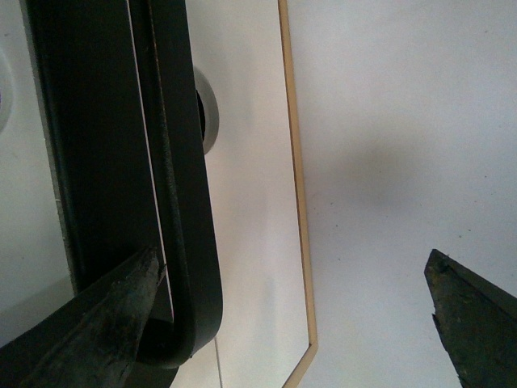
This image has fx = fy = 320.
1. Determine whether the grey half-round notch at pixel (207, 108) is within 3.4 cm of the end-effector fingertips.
no
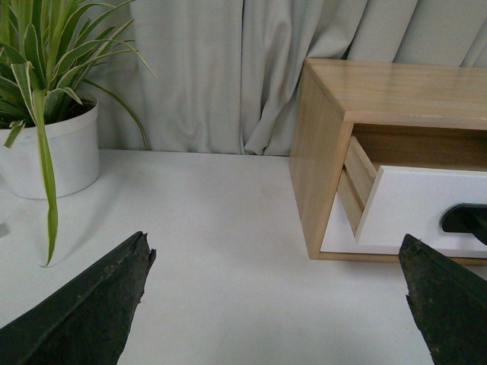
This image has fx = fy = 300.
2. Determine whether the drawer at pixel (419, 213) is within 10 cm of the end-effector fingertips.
no
